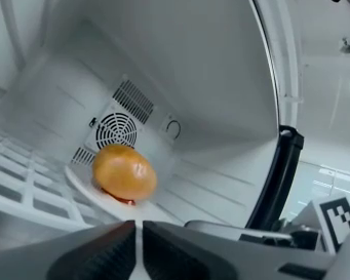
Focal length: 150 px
Prompt: the depth at the surface at [207, 211]? A rough figure will do. Tell me briefly.
Response: 288 mm, roughly.

Prompt: How far into the scene is the surface at [6, 165], counting from the camera? A rough figure will do. Tell me briefly.
Response: Approximately 72 mm.

Prompt: Identify the one closer to the camera: the surface at [221, 89] or the surface at [244, 134]. Answer in a sentence.
Response: It's the surface at [221, 89].

Prompt: Depth-wise, the surface at [244, 169] or the surface at [152, 25]: which comes first? Tell me briefly.
Response: The surface at [152, 25], I think.

Prompt: Straight-line distance, the surface at [221, 89] to the surface at [207, 211]? A rough figure will do. Tell me briefly.
Response: About 223 mm apart.

Prompt: distance from camera to the surface at [169, 234]? A rough figure will do. Answer in a sentence.
Response: It's roughly 83 mm from the lens.

Prompt: Between the surface at [6, 165] and the surface at [169, 234], what's the distance? A rough figure will do. Answer in a sentence.
Response: That's roughly 128 mm.

Prompt: How far from the surface at [152, 25] is the surface at [244, 169]? A rough figure will do. Tell me briefly.
Response: Approximately 291 mm.

